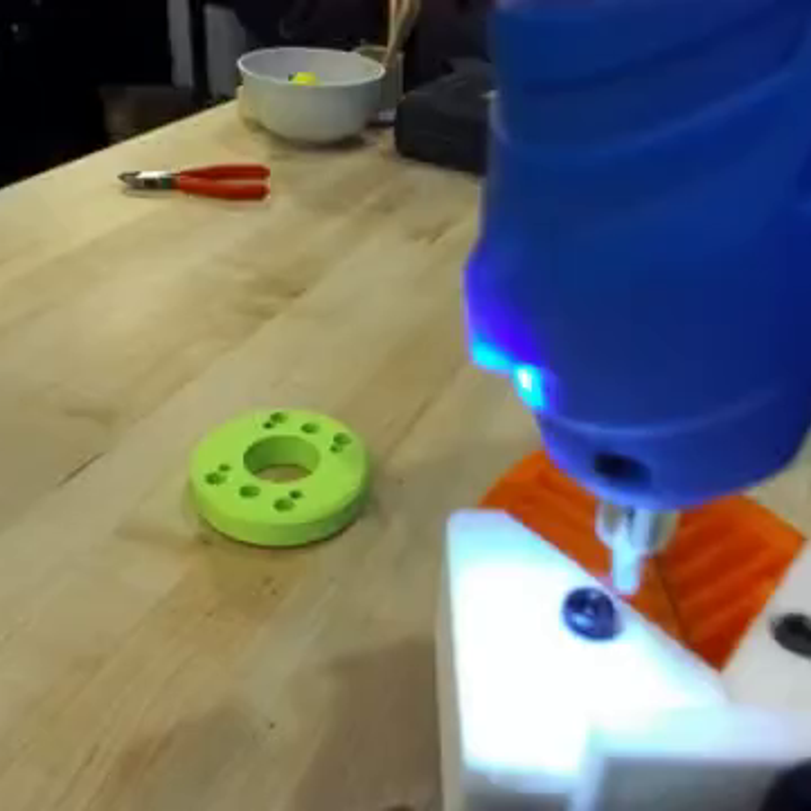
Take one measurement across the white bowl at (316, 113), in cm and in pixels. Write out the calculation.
Real size ≈ 13.7 cm
Edge pixels: (244, 95), (379, 95)
Apparent size = 379 - 244 = 135 px
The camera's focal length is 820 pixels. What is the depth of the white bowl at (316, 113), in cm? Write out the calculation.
Depth = focal length · real size / apparent size = 820 · 13.7 / 135 = 83.2 cm
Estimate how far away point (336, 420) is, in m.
0.474
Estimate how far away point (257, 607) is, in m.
0.358
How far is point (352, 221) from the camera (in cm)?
70.7
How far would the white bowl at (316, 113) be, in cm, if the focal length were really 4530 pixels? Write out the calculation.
Depth = focal length · real size / apparent size = 4530 · 13.7 / 135 = 459.7 cm
